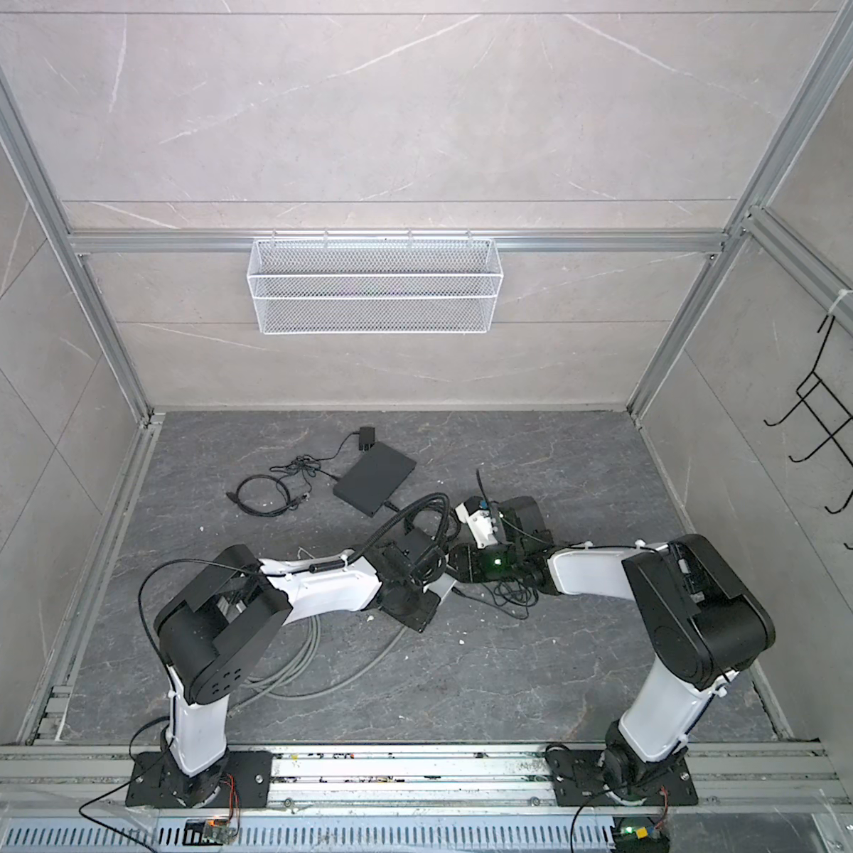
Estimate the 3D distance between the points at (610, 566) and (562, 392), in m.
0.723
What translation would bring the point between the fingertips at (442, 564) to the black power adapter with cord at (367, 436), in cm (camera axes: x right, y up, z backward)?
-13.9, 24.5, -21.4
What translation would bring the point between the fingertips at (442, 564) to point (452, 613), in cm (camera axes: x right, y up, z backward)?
1.2, -7.9, 3.8
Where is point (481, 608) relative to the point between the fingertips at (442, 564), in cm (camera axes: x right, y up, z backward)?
6.4, -7.0, 3.9
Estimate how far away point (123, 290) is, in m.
1.034
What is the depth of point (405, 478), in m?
1.093
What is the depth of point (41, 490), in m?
0.884
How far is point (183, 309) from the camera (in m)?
1.065
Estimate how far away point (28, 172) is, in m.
0.834
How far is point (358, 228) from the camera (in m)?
0.930
